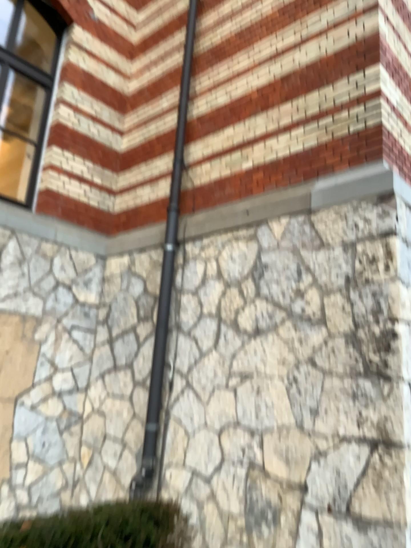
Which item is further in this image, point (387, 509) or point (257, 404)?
point (257, 404)

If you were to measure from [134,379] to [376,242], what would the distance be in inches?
103

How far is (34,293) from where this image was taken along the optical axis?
4.52 meters

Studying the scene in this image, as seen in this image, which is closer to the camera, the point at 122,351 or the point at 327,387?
the point at 327,387

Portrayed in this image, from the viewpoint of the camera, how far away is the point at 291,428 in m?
3.12

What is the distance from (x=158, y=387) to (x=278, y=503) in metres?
1.46

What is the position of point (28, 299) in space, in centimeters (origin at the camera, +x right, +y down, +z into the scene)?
(-171, 31, 445)

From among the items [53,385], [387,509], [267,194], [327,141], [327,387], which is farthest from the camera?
[53,385]

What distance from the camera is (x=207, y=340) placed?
3.85 meters

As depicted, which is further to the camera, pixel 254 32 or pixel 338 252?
pixel 254 32

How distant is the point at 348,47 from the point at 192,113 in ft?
5.58

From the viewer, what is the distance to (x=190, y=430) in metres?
3.72

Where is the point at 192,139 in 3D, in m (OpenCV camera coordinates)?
(-0.12, -1.32, 4.70)

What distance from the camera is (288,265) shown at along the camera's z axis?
3.47m

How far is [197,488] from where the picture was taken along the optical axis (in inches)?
139

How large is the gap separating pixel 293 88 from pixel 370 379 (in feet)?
8.29

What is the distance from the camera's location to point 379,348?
2.85 metres

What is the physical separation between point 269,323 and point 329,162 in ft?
4.32

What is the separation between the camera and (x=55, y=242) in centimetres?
474

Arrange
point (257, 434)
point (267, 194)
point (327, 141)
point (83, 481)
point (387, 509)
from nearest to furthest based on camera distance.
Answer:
point (387, 509), point (257, 434), point (327, 141), point (267, 194), point (83, 481)

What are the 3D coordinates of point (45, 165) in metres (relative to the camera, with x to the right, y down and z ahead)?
(-1.71, -1.11, 4.93)

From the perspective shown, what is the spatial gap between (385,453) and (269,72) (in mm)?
3280

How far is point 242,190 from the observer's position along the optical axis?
4117 mm
